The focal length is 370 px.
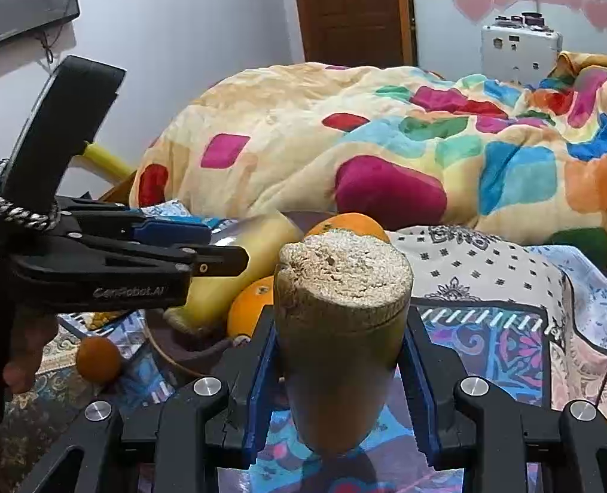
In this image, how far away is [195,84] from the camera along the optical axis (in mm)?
1748

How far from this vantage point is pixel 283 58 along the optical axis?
2.495 meters

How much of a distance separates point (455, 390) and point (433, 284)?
0.651 feet

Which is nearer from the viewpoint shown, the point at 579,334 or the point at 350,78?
the point at 579,334

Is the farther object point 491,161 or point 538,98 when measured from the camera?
point 538,98

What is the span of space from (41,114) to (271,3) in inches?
105.76

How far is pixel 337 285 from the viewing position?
0.279 feet

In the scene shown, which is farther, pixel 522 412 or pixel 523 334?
pixel 523 334

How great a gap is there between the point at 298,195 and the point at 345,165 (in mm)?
80

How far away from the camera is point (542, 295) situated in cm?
22.6

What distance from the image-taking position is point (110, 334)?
0.902ft

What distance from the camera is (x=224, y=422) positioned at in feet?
0.233

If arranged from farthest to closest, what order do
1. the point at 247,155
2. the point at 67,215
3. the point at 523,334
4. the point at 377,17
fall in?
the point at 377,17, the point at 247,155, the point at 523,334, the point at 67,215

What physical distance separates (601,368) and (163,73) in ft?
6.068

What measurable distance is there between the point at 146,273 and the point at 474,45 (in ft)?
6.567

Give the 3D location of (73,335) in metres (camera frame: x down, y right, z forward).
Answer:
(0.081, -0.206, 0.277)

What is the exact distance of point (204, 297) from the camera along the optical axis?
0.205 metres

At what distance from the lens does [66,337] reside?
276mm

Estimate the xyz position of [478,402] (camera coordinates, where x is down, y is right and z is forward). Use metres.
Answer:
(0.034, 0.036, 0.067)

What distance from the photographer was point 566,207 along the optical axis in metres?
0.385

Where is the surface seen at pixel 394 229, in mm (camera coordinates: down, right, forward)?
(-22, 118, 471)

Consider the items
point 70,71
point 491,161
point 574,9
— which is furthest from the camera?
point 574,9

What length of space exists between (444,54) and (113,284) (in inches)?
79.65
